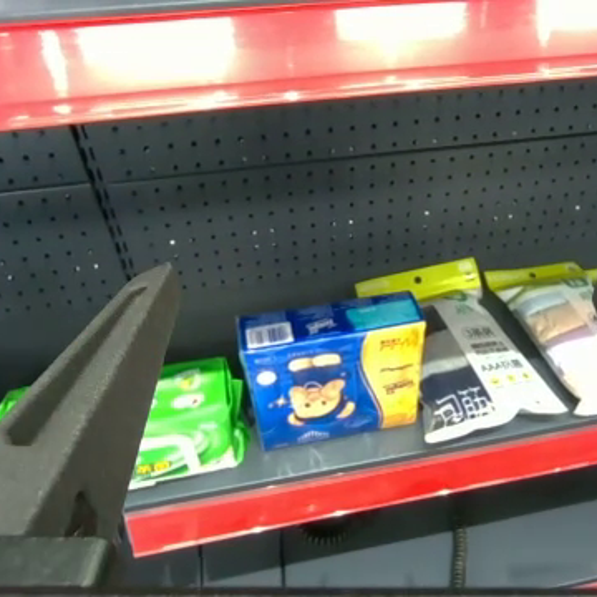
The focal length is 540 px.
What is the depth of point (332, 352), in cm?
46.7
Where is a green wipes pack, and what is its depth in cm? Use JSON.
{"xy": [193, 441], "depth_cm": 47.3}
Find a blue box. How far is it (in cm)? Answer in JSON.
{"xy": [334, 355], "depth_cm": 47.0}
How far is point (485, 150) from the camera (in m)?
0.613
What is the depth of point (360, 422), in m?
0.540
